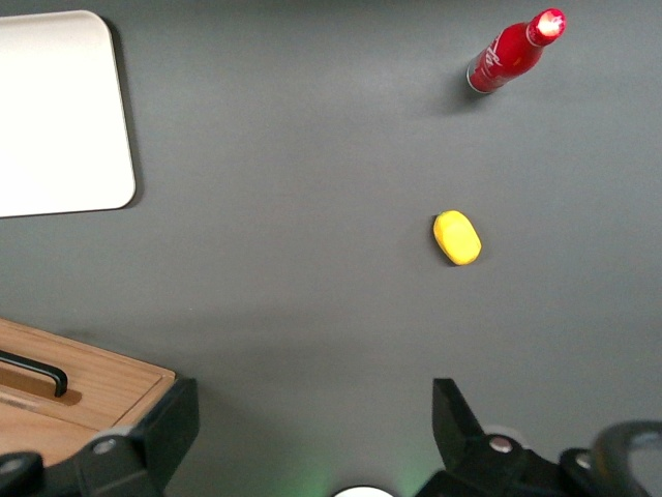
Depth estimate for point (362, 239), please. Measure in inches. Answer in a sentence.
The z-distance from the camera to point (362, 239) is 23.0 in.
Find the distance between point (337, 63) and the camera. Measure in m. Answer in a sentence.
The range from the camera to point (337, 63) is 0.542 m.
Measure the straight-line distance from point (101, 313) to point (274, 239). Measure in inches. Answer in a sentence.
Point (274, 239) lies at a distance from point (101, 313) of about 11.7 in.
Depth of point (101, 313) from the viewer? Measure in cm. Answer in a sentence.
Point (101, 313) lies at roughly 61.5 cm from the camera.
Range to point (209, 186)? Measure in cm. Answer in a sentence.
In camera coordinates, point (209, 186) has a depth of 57.6 cm.
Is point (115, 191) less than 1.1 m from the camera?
Yes.
